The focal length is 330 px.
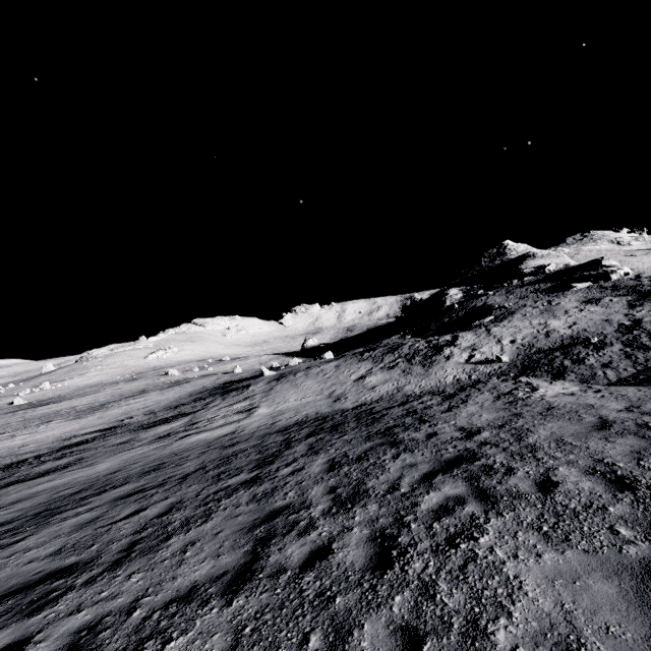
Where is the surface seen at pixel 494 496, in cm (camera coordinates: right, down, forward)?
(292, 296, 562)

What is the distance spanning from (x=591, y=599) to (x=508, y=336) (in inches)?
948

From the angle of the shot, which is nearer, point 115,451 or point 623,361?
point 623,361

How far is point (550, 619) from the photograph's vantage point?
319cm

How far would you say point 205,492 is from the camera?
8680 millimetres

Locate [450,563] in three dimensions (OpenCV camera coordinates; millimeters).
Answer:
(1616, 3081, 4223)

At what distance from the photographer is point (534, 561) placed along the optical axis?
3975 millimetres

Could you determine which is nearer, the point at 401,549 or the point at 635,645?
the point at 635,645

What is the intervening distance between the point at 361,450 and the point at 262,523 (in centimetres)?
397

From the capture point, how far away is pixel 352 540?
515 cm

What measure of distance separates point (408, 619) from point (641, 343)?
20.1 m

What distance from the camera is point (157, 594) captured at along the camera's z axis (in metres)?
4.77

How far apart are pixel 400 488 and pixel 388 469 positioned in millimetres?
1150

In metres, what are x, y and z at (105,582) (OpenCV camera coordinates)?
(-3.63, 4.23, 5.36)

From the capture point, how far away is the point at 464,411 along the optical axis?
12.0 meters

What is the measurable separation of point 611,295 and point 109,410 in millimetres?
50429

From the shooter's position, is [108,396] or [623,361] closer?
[623,361]

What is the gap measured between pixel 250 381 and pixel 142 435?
47.1 ft

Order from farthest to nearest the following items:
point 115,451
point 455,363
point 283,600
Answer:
1. point 455,363
2. point 115,451
3. point 283,600

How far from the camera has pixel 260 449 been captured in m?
12.2

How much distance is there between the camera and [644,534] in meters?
4.10

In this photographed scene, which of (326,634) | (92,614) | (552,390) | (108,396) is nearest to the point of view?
(326,634)

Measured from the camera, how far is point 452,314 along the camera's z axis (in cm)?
4547
